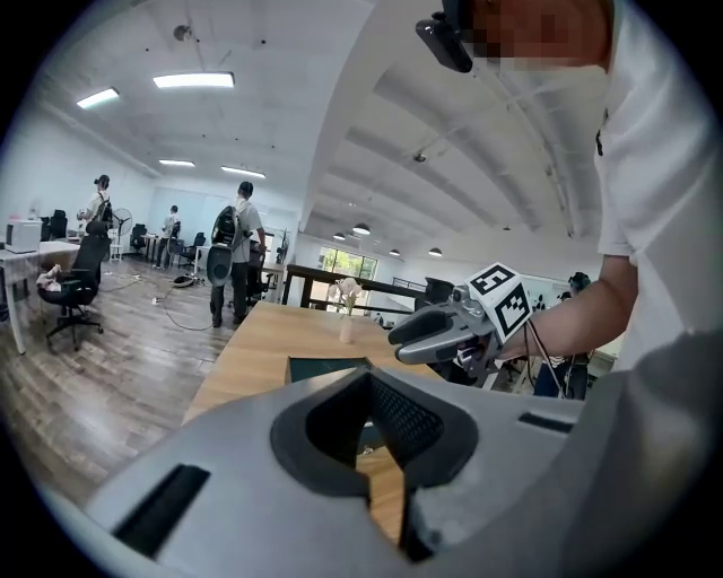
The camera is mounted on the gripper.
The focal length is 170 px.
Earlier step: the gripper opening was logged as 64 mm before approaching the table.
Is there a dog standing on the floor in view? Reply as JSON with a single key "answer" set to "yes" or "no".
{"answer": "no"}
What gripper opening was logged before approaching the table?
64 mm
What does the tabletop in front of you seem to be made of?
The tabletop seems to be made of wood.
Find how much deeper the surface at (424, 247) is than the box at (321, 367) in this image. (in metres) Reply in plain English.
Something like 5.8 metres.
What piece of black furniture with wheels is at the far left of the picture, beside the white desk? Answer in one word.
Chair
